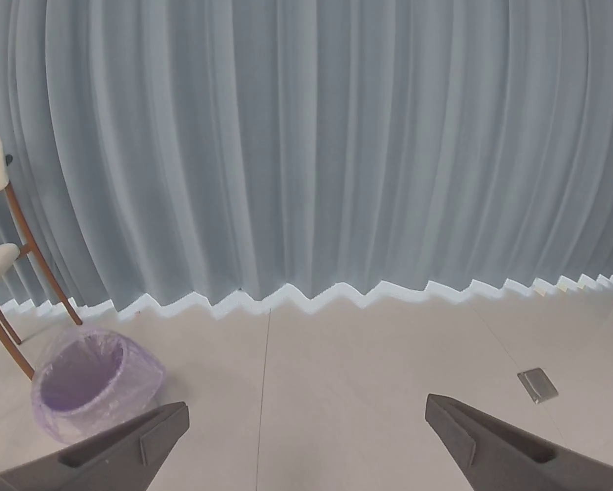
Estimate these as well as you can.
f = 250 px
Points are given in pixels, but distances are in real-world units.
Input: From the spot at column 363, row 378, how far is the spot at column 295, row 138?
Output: 68.2 cm
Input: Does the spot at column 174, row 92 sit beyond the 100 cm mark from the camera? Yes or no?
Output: no
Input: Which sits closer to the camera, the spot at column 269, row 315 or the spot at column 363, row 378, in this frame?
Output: the spot at column 363, row 378
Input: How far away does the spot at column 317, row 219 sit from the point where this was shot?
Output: 77.8 cm
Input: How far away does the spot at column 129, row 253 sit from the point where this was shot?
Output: 88.1 cm
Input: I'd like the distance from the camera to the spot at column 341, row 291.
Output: 99.7 cm
